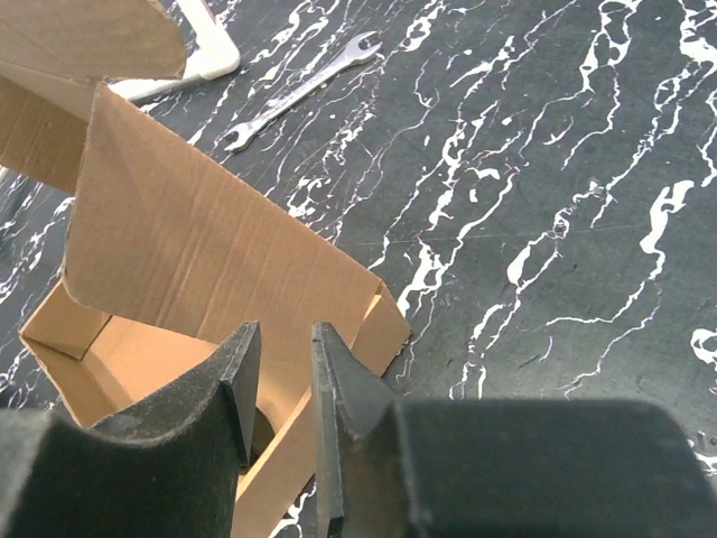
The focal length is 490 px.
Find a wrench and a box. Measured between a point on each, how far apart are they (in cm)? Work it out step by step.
Wrench: at (357, 53), depth ≈ 46.4 cm
Box: at (193, 260), depth ≈ 16.5 cm
Offset in the image plane ≈ 22.5 cm
Depth offset = 46.4 - 16.5 = 29.9 cm
Distance = sqrt(offset in the image plane^2 + depth offset^2) = sqrt(22.5^2 + 29.9^2) = 37.4 cm
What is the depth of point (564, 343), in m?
0.270
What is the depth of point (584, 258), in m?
0.287
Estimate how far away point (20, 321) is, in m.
0.518
